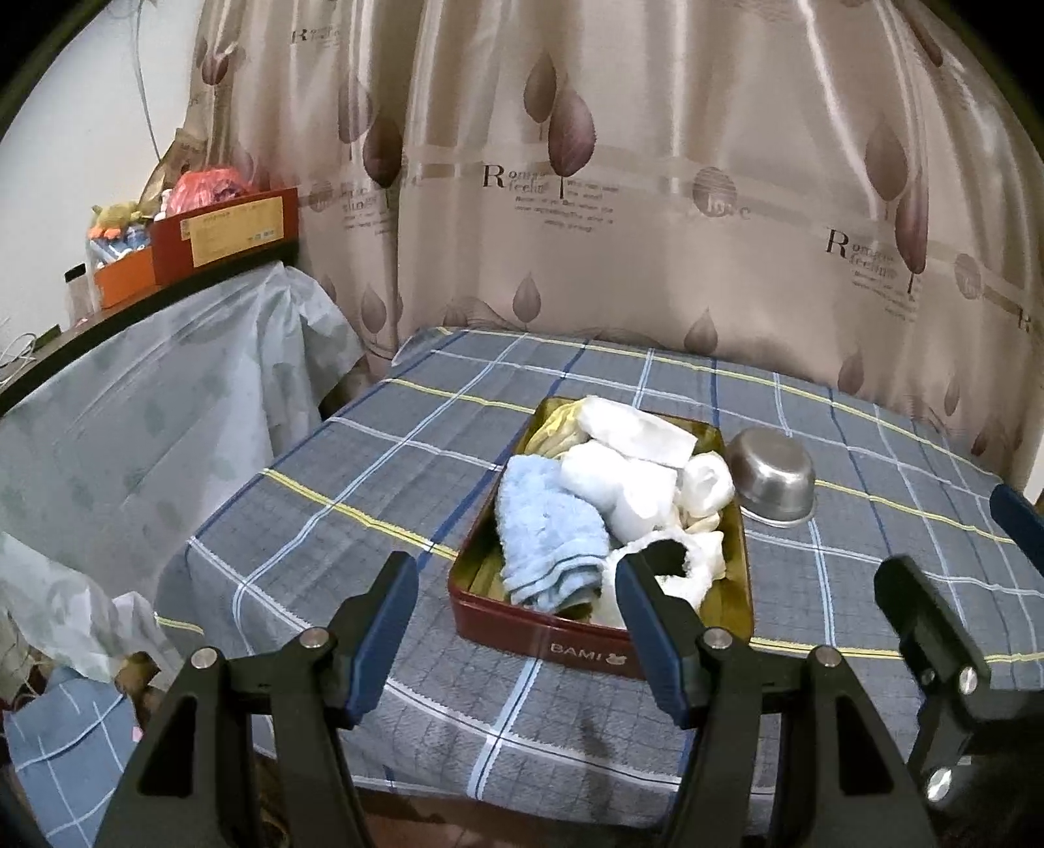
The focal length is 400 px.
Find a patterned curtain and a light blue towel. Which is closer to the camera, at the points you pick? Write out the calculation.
Patterned curtain: at (653, 196), depth ~ 44.4 cm
Light blue towel: at (549, 529), depth ~ 24.4 cm
Compare the depths: 24.4 < 44.4
Closer to the camera: light blue towel
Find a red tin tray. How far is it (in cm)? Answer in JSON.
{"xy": [568, 643], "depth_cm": 20.0}
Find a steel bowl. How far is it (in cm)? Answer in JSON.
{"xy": [774, 473], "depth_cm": 30.7}
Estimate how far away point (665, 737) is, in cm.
16.7
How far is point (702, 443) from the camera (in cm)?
34.8
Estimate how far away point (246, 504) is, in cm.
31.3
